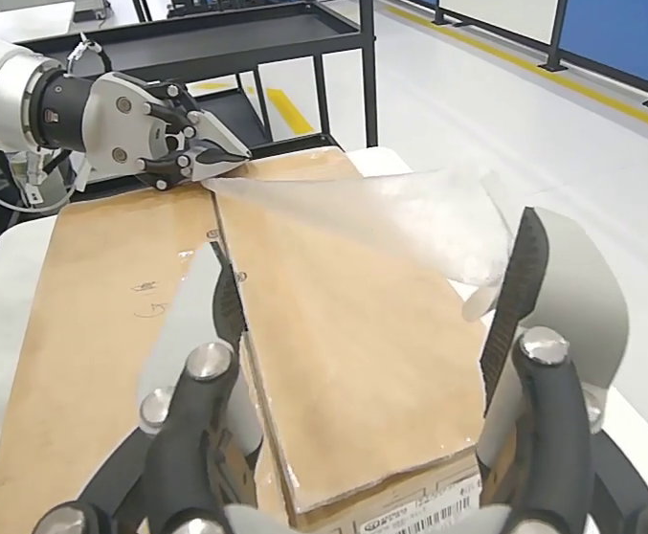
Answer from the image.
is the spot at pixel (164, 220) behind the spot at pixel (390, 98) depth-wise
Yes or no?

no

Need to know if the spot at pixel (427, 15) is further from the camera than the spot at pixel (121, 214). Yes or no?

yes

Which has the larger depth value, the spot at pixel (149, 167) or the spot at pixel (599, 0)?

the spot at pixel (599, 0)

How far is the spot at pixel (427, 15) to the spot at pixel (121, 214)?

3.9 meters

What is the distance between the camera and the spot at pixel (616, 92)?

2.3 meters

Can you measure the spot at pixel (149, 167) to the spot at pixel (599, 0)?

2.7 meters

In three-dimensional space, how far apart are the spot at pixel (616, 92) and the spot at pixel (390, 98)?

1.2 meters

